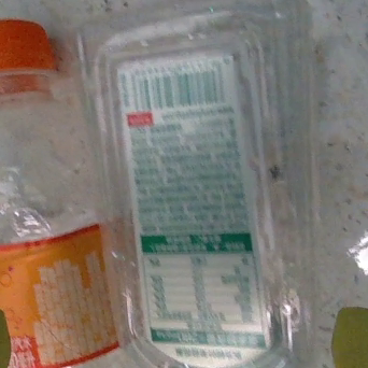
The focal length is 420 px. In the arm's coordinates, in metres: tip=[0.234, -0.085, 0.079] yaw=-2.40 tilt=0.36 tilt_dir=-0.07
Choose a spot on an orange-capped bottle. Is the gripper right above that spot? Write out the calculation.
Orange-capped bottle: pixel (22, 232)
Going straight down, the gripper lands at: (181, 301)
Gap right in the image ~ -0.051 m
Gap up in the image ~ 0.010 m
Image right, in the arm's axes = (cos(yaw), sin(yaw)) = (cos(-2.40), sin(-2.40)) = (-0.737, -0.675)
Image up, in the arm's axes = (-sin(yaw), cos(yaw)) = (0.675, -0.737)
Move = gap right * image right + gap up * image up = -0.051 * (-0.737, -0.675) + 0.010 * (0.675, -0.737) = (0.044, 0.027) m
Target = tip + move = (0.234, -0.085) + (0.044, 0.027) = (0.278, -0.058) m
Length of the move = sqrt(0.044**2 + 0.027**2) = 0.052 m
Lined up (within 0.02 m)? 0.052 >= 0.02, so no
